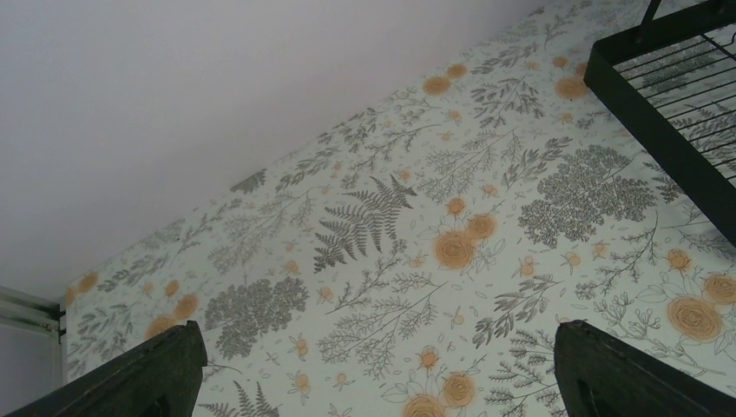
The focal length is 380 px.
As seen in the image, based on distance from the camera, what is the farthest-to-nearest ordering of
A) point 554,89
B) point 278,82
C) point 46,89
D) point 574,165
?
point 554,89 → point 278,82 → point 574,165 → point 46,89

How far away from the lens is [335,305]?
41.7 centimetres

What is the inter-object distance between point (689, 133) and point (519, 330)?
307mm

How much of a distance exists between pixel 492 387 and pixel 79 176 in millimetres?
496

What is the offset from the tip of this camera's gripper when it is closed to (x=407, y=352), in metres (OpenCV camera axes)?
(0.036, 0.110, 0.279)

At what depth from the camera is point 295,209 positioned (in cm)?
49.8

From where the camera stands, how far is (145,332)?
455 millimetres

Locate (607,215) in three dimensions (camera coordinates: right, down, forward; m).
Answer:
(0.255, 0.008, 0.398)

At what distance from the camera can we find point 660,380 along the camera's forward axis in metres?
0.061

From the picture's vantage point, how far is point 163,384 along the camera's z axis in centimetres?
7.9

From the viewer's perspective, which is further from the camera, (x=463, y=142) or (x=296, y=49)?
(x=463, y=142)

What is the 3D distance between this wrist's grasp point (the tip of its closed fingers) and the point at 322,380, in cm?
32.1

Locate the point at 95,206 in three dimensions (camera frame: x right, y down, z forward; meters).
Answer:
(-0.341, -0.001, 0.464)

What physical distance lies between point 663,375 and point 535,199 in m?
0.392

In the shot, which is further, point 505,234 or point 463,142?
point 463,142

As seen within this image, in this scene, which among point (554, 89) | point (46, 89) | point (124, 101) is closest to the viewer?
point (46, 89)

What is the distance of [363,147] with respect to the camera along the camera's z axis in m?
0.527

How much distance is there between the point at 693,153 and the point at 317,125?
431 mm

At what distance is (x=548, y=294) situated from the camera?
1.217 ft

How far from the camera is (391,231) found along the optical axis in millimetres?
448

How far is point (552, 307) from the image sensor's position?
364 mm

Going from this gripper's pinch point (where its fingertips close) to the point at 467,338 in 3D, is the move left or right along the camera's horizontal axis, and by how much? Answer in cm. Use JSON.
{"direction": "right", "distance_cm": 9.4}

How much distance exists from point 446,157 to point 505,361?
0.250 metres

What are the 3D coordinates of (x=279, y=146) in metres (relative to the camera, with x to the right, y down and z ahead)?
(-0.130, -0.087, 0.539)

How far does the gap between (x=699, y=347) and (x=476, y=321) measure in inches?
7.27

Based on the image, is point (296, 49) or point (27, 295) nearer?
point (296, 49)

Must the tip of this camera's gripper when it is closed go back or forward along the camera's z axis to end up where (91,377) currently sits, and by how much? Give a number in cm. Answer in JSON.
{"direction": "back", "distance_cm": 2.9}
